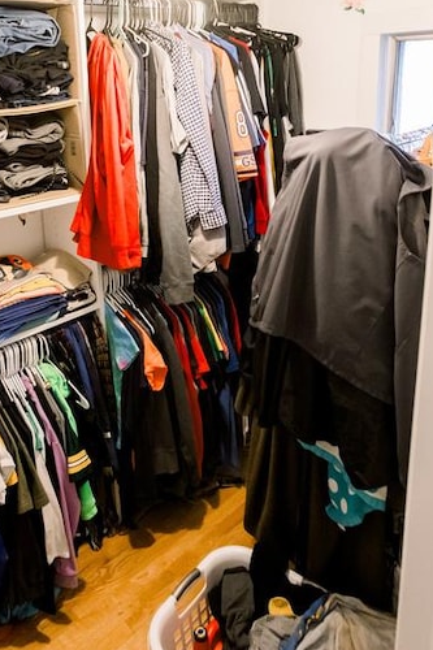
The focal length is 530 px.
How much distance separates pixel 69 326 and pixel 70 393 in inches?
9.2

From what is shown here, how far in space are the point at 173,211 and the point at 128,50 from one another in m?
0.59

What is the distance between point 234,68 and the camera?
6.39 feet

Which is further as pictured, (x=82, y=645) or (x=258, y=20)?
(x=258, y=20)

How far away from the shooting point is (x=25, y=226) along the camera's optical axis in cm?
206

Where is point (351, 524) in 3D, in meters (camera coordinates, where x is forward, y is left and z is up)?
(1.56, -0.35, -0.50)

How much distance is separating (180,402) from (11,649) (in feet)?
3.02

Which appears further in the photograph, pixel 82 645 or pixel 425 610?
pixel 82 645

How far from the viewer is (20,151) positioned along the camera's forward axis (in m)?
1.66

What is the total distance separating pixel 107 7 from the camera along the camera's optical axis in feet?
5.82

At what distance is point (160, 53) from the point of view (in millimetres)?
1712

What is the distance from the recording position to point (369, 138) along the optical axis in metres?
1.15

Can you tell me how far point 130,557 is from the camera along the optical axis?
7.20 ft

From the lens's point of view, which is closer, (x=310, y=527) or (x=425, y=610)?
(x=425, y=610)

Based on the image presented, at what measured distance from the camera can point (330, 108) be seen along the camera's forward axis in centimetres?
245

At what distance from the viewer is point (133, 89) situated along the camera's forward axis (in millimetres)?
1691

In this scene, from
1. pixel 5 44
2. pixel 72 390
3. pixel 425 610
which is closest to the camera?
pixel 425 610

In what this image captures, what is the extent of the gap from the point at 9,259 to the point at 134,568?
4.06 feet

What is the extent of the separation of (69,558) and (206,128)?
1.56 m

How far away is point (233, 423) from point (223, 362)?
28cm

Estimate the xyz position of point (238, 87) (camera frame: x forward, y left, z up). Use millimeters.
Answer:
(1943, -90, 942)

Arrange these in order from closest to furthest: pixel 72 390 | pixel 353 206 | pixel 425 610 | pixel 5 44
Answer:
pixel 425 610 → pixel 353 206 → pixel 5 44 → pixel 72 390

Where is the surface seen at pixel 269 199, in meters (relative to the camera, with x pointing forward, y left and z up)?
(2.15, -0.22, 0.53)
